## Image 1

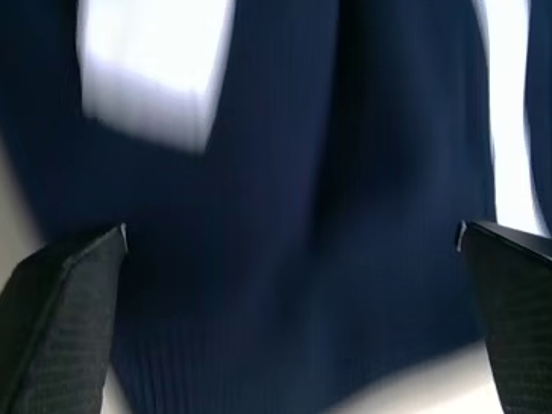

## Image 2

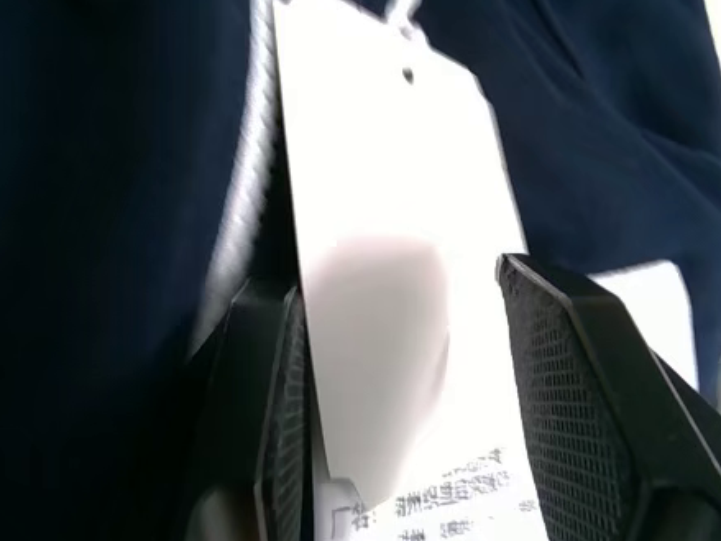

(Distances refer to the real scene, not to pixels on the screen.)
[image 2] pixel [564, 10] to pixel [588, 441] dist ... 15.8 centimeters.
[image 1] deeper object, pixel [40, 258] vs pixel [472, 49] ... Pixel [472, 49].
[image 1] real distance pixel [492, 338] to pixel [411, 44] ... 6.7 centimeters.
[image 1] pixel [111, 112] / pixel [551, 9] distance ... 12.4 centimeters.
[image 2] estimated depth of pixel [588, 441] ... 6.8 centimeters.
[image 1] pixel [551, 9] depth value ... 16.0 centimeters.
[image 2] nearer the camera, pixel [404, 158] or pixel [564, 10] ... Pixel [404, 158].
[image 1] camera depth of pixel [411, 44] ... 13.1 centimeters.
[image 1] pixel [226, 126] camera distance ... 10.7 centimeters.
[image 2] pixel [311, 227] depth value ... 9.0 centimeters.
